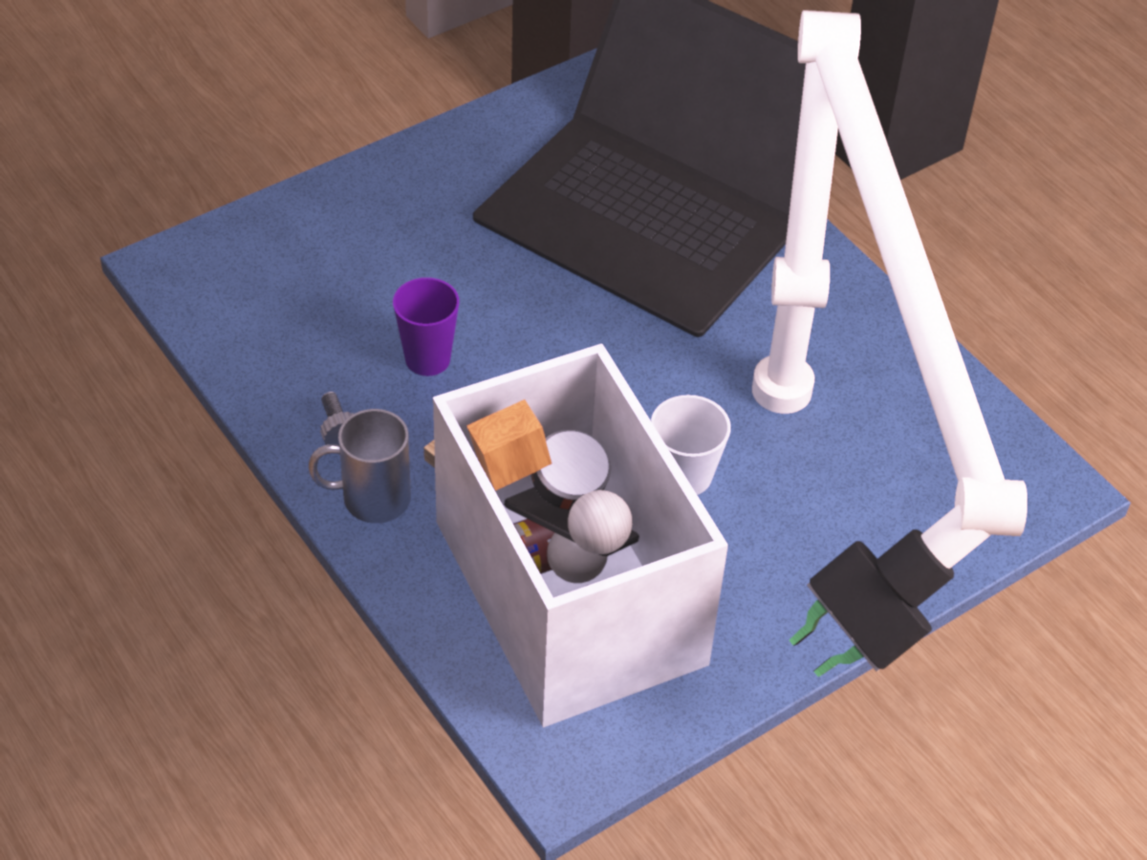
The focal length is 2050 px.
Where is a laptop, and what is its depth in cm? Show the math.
Position in the image: (667, 162)
Edge pixels: (599, 286), (740, 14)
Span in pixels = √((740 - 599)² + (286 - 14)²) = 306 px
Physical span ≈ 40.5 cm
Depth = focal length · physical span / span in pixels = 2050 · 40.5 / 306 = 271.3 cm
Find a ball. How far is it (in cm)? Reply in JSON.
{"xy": [573, 561], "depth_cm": 222.0}
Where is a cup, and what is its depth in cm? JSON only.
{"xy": [693, 436], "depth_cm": 241.8}
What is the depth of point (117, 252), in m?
2.625
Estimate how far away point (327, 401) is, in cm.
243.7
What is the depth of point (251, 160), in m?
3.826
